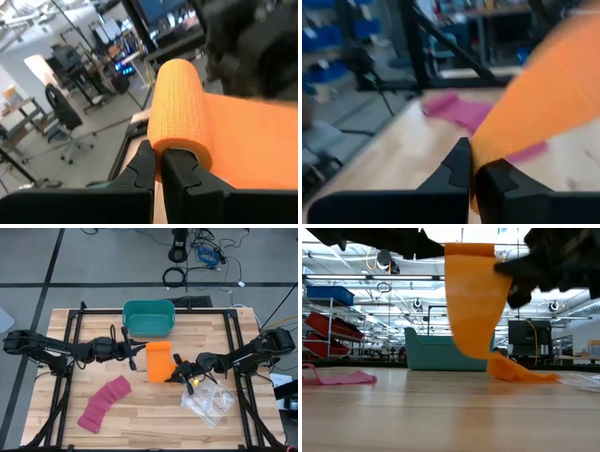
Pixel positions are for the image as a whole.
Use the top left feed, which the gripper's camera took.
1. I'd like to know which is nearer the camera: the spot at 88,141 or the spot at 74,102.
The spot at 88,141
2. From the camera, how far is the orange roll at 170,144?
9 centimetres
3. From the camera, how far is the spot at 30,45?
462 centimetres
